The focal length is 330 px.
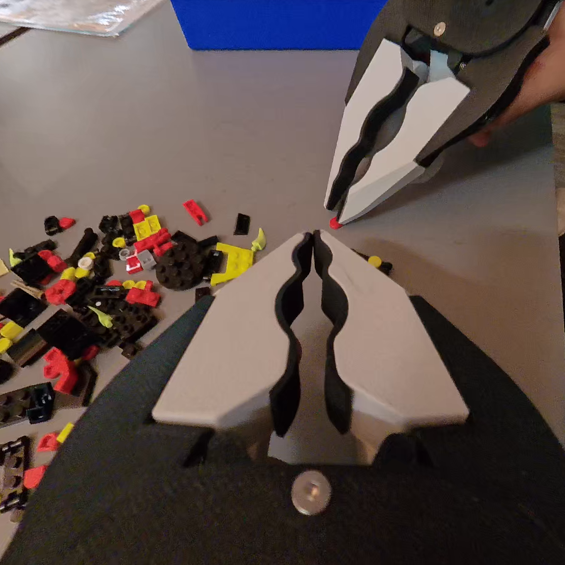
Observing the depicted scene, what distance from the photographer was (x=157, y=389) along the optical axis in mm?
74

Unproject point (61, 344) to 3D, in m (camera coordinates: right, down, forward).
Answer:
(-0.114, 0.031, 0.192)

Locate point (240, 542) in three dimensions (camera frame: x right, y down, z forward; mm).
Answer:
(-5, 35, 48)

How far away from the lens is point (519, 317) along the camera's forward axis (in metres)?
0.177

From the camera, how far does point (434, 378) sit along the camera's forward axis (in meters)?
0.070

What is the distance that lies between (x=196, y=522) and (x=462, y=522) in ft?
0.123

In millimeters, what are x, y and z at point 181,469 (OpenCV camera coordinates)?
(-16, 31, 61)

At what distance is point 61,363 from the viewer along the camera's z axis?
18.4cm

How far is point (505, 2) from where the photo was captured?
0.422 feet

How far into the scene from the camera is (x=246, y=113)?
29.9cm

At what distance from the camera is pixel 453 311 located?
0.185 metres

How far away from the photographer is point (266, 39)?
0.346 m

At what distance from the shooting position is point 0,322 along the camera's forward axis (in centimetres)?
21.3
